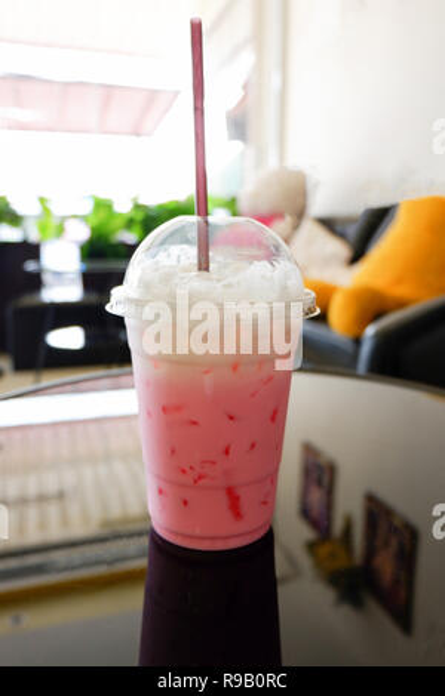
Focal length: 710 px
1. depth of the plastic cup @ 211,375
It's 33.0 centimetres away.
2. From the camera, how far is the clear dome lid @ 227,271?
33.3 centimetres or so.
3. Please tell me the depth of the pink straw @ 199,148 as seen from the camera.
That's 32.5 centimetres.
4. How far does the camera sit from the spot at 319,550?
I'd say 35.1 centimetres.
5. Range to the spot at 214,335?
Close to 32.1 centimetres.
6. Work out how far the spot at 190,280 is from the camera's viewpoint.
I'd estimate 32.5 centimetres.
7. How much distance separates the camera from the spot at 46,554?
34.8 centimetres, roughly.
